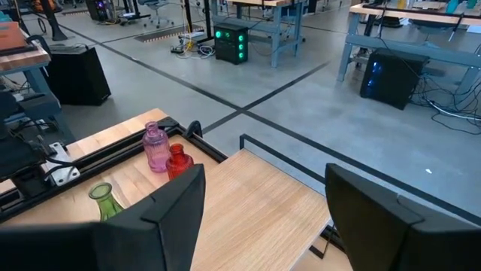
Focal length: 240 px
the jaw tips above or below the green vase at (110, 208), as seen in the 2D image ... above
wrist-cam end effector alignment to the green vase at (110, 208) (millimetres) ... 240 to the left / 220 down
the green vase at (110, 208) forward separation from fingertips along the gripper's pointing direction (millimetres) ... 260
